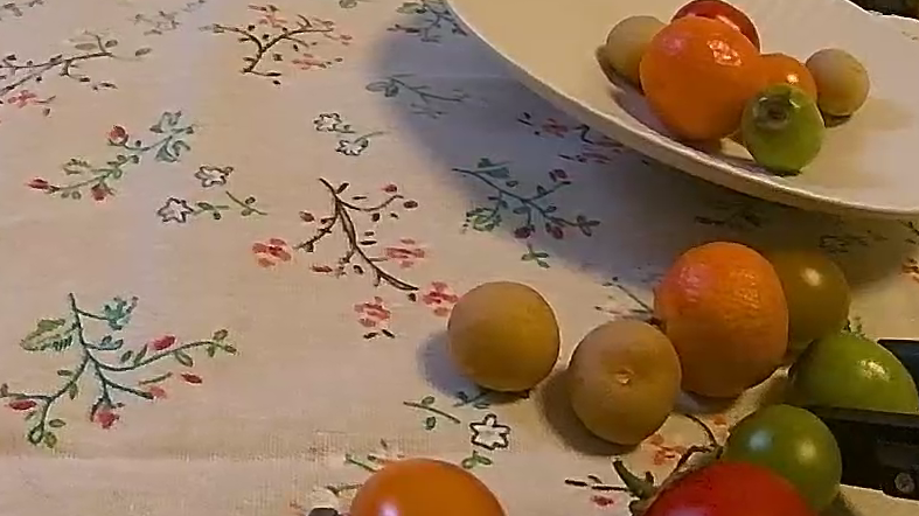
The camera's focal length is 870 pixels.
If this photo were flipped top to bottom, would the orange at pixel (x=722, y=311) appear to the right or left of the tan fruit at pixel (x=501, y=332)? Answer: right
Which direction should the orange at pixel (x=722, y=311) be nudged, right or left, to bring it sideways toward the tan fruit at pixel (x=501, y=332) in the picture? Answer: left
Suppose another picture is butted against this photo's left edge. Is the floral cloth at pixel (x=54, y=258) nearer that shared border than the opposite edge? Answer: yes
